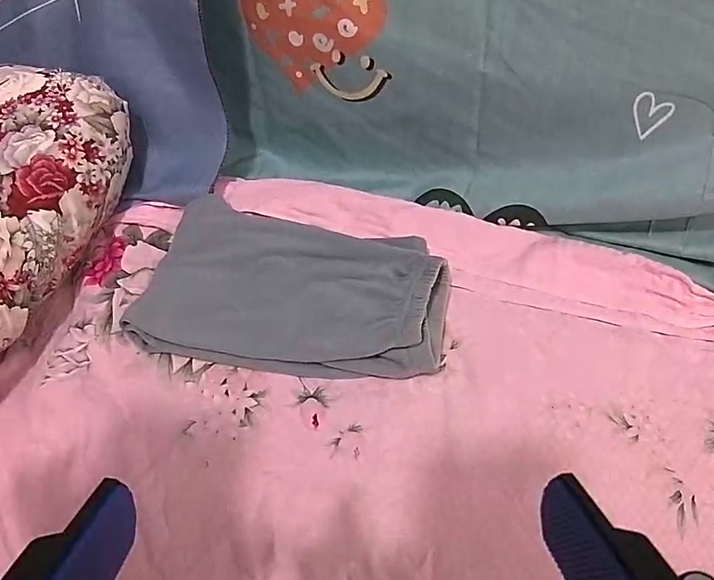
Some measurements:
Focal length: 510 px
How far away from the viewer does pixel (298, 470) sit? Roughly 33.9 cm from the viewpoint.
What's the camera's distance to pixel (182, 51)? Roughly 46.4 cm.
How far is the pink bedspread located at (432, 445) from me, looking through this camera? Roughly 35.4 cm from the viewpoint.
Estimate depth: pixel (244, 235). The camera is 46.8 cm from pixel (244, 235).
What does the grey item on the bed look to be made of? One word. Fabric
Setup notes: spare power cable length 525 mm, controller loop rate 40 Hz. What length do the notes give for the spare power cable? The spare power cable is listed as 525 mm long.
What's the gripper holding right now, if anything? The gripper isn't holding anything.
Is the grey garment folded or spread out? The grey garment is folded.
